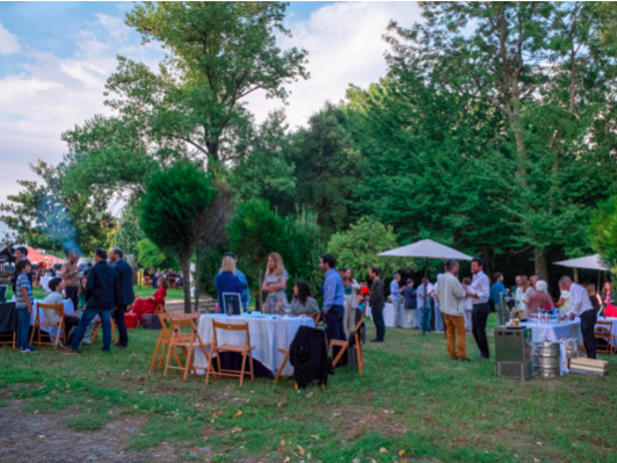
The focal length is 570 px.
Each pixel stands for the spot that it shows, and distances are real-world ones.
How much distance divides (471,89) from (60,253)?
27881 millimetres

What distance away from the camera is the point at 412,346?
11.5 m

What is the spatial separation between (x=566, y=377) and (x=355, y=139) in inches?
926

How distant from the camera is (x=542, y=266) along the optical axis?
23.3m

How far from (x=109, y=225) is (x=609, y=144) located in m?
27.7

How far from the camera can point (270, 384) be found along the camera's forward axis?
22.7 feet

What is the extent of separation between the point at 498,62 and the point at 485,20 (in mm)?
1874

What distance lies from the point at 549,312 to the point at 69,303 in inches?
321

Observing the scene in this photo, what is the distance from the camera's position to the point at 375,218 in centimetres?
2498

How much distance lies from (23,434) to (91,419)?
0.63m

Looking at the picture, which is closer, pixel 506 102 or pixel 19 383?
pixel 19 383

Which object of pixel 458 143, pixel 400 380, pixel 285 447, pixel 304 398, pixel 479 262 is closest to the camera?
pixel 285 447

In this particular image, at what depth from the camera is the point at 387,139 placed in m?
26.4

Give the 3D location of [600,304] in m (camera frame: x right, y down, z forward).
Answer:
(6.15, 1.54, 12.19)

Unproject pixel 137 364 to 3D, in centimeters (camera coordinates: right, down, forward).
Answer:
(-243, 189, 801)

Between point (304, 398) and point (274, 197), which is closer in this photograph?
point (304, 398)

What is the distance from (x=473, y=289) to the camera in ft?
30.2

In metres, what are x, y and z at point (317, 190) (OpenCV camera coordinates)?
(0.46, -2.16, 30.24)

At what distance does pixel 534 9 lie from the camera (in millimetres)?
23878

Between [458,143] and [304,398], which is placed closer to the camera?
[304,398]

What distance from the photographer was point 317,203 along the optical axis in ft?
100

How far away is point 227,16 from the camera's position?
23.7 metres

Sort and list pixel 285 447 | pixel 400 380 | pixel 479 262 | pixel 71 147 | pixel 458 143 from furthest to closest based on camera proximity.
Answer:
pixel 71 147 > pixel 458 143 > pixel 479 262 > pixel 400 380 > pixel 285 447
